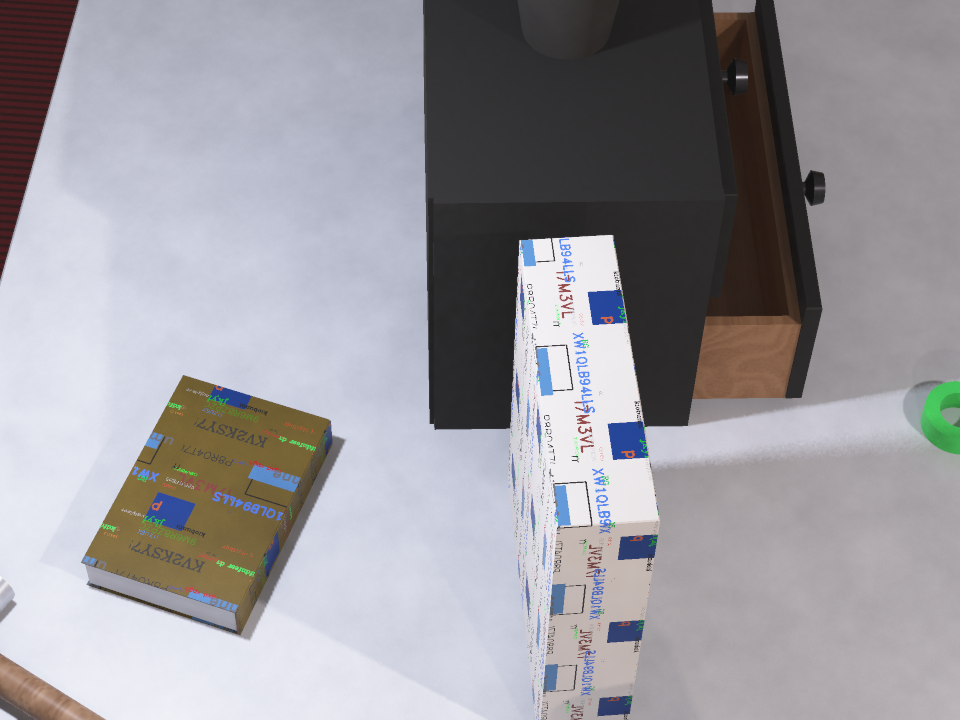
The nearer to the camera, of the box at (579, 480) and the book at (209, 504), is the box.
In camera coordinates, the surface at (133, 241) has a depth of 168 centimeters.
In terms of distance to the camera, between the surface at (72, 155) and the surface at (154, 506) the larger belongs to the surface at (72, 155).
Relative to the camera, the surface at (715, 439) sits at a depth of 158 centimeters.
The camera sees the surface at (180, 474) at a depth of 151 centimeters.
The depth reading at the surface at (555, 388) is 126 centimeters.
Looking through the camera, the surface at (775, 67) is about 164 centimeters away.
